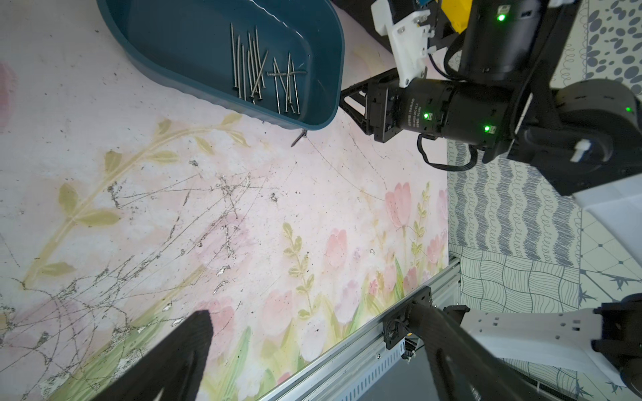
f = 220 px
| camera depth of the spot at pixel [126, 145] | 0.226 meters |
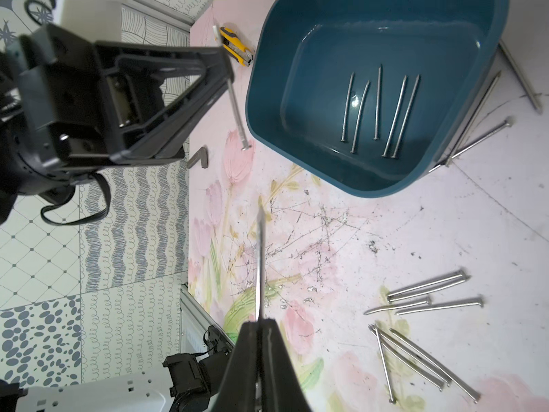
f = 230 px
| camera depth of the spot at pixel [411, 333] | 0.246 meters |
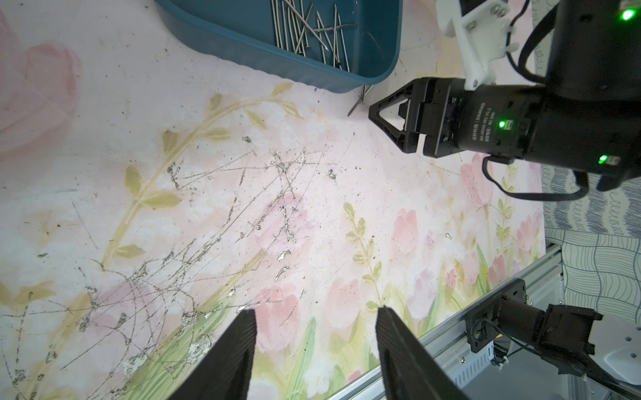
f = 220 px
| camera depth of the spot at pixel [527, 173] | 0.507 meters |
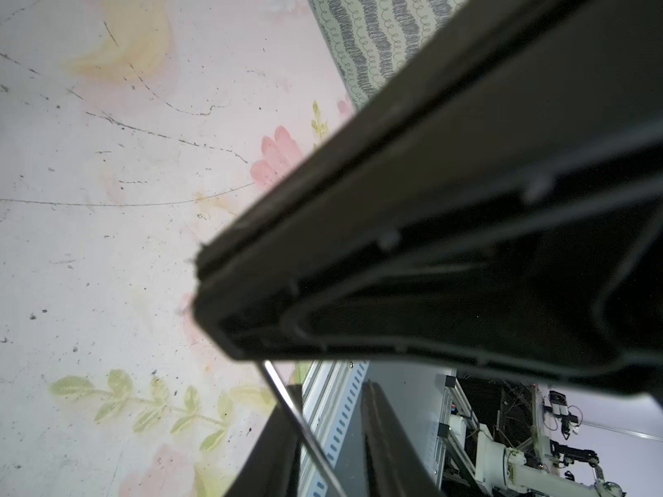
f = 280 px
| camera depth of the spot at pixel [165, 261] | 0.263 meters |
